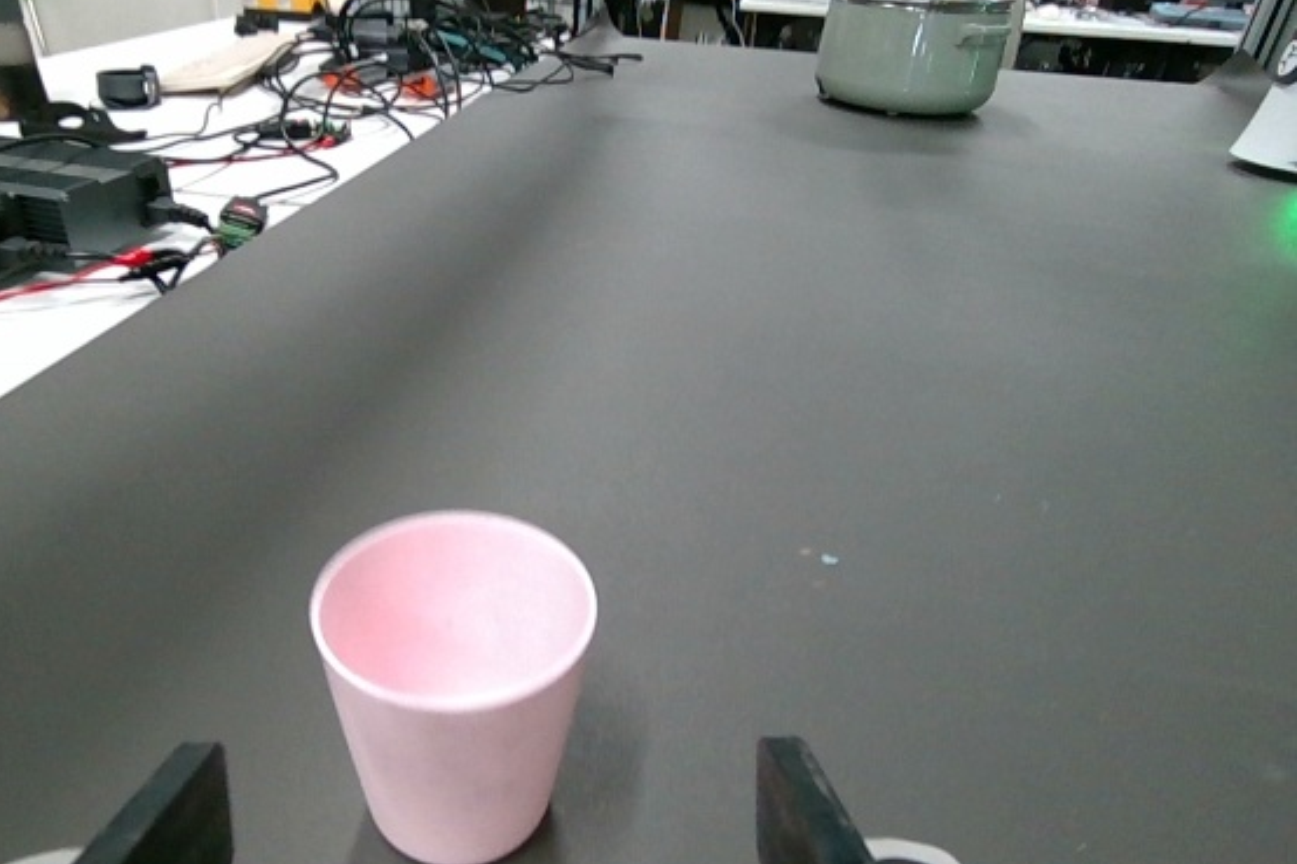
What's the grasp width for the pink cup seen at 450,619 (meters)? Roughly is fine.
The pink cup seen at 450,619: about 0.07 m.
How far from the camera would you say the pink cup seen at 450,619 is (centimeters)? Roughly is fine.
The camera is 28 cm from the pink cup seen at 450,619.
